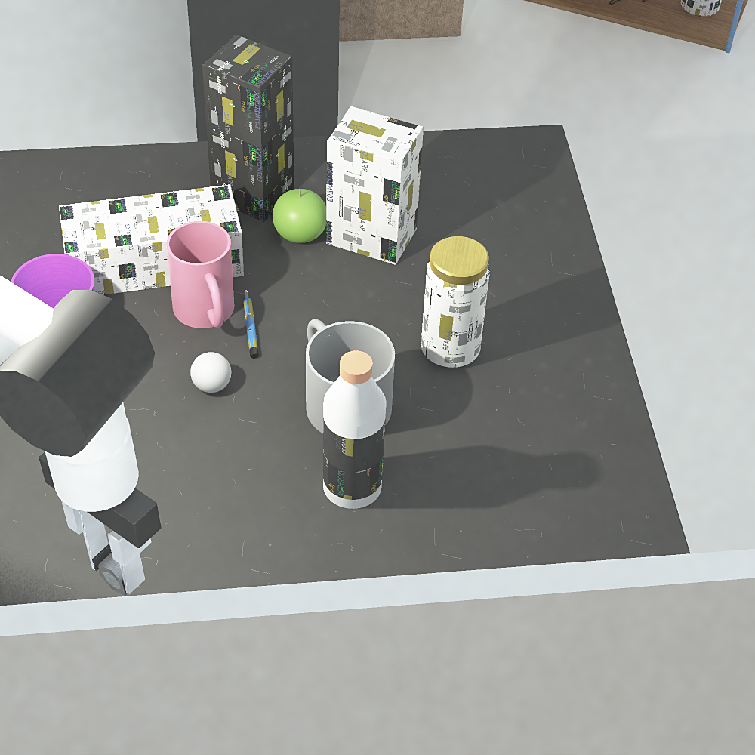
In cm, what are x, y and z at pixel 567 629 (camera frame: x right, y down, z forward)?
(11.2, 14.9, 89.8)

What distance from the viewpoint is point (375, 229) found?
171.6 centimetres

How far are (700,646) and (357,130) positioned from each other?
0.88 meters

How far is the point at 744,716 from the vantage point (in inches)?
39.63

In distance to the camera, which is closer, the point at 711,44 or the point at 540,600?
the point at 540,600

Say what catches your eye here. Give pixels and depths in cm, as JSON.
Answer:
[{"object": "jar", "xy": [454, 301], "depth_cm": 156.0}, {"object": "box", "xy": [373, 184], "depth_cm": 166.9}]

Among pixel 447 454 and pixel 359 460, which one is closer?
pixel 359 460

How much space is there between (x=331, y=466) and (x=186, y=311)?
28.9cm

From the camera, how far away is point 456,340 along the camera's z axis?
1.60 meters

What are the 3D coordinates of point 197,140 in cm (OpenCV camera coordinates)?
(-36.9, -48.7, 311.1)

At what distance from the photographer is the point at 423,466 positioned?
1552 millimetres

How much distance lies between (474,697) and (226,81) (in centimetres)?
91.1

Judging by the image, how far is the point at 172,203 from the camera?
1699 millimetres

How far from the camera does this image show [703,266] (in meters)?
2.94

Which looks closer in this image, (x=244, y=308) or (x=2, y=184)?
(x=244, y=308)

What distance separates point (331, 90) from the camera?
3054 millimetres

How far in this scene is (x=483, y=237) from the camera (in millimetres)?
1781

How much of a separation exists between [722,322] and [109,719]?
2.11 meters
